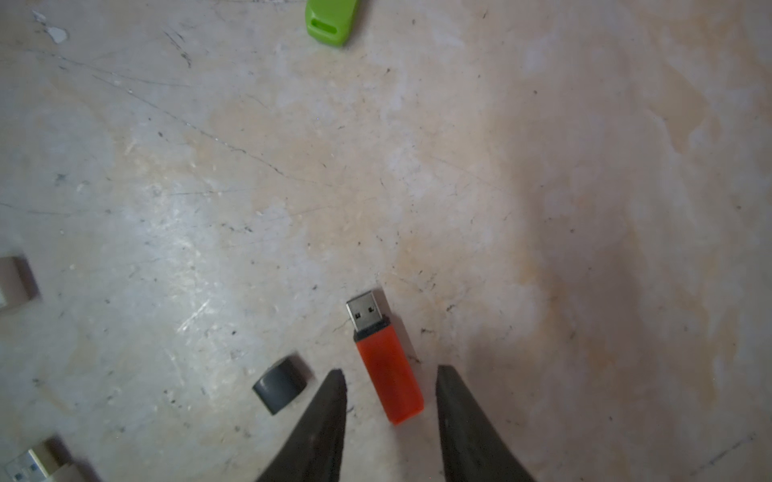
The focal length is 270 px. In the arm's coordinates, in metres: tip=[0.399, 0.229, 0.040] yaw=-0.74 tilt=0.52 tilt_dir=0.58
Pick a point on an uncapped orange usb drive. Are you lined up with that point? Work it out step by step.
Uncapped orange usb drive: at (390, 386)
Where the gripper would land: (383, 367)
Offset right in the picture ~ 0.003 m
Offset up in the picture ~ -0.008 m
Picture right, in the arm's axes = (cos(yaw), sin(yaw)) = (cos(-0.74), sin(-0.74)) = (0.738, -0.674)
Picture up, in the arm's axes = (-sin(yaw), cos(yaw)) = (0.674, 0.738)
Move = offset right * picture right + offset up * picture up = 0.003 * (0.738, -0.674) + (-0.008) * (0.674, 0.738) = (-0.003, -0.008) m
Goal = tip + move = (0.399, 0.229) + (-0.003, -0.008) = (0.396, 0.221) m
Length of the move = sqrt((-0.003)**2 + (-0.008)**2) = 0.009 m
Lined up (within 0.02 m)? 0.009 < 0.02, so yes
